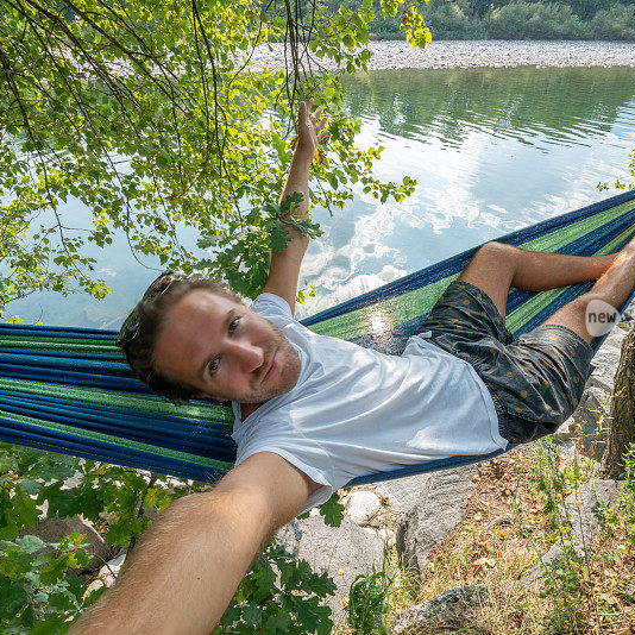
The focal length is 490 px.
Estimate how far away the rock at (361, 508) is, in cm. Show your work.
Opposite edges: (345, 507), (380, 507)
Real span: about 23.3 cm
Span in the image = 380 - 345 = 35 px
Depth = focal length * real span / span in the image = 490 * 23.3 / 35 = 326.2 cm
